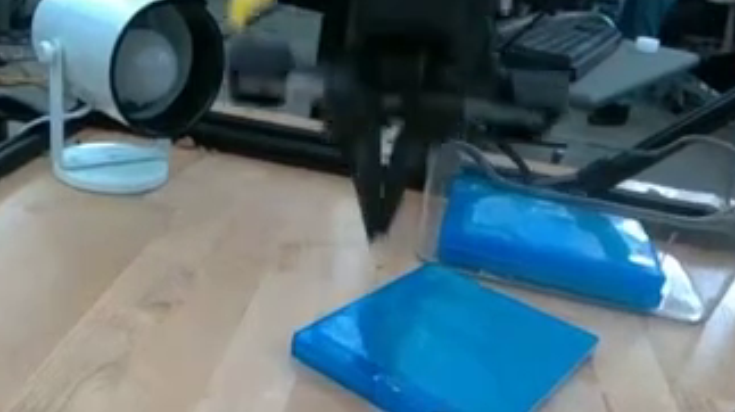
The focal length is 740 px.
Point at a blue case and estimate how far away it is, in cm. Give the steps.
Pixel: (438, 347)
Edges: (342, 307), (545, 399)
Apparent size = √((545 - 342)² + (399 - 307)²) = 223 px
Actual size ≈ 14.1 cm
Distance from the camera = focal length · actual size / apparent size = 740 · 14.1 / 223 = 46.8 cm
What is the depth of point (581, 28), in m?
1.169
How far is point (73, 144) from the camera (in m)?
0.734
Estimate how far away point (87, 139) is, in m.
0.742
